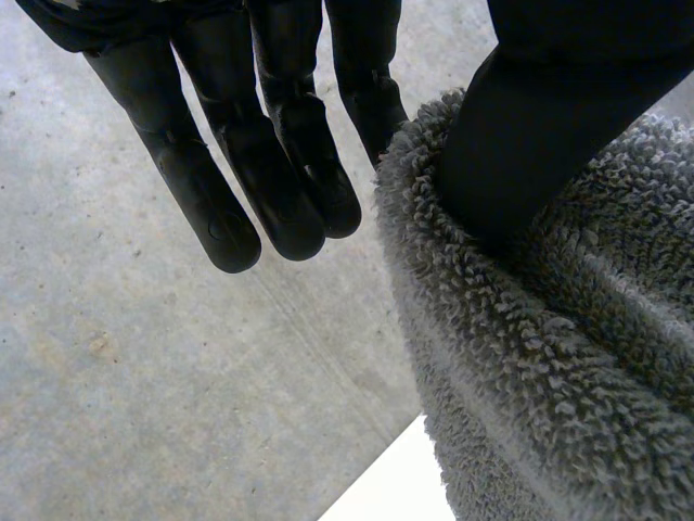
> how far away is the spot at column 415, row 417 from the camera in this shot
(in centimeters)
Around 73 centimeters.
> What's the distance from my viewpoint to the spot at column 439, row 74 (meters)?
The depth is 0.86 meters.
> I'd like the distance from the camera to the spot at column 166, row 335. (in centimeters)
63 centimeters.
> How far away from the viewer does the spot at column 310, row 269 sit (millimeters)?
I'd say 713 millimeters.
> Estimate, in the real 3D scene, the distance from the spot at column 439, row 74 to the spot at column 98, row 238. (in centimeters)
Around 69 centimeters.
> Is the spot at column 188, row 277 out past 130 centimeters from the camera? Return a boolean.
false
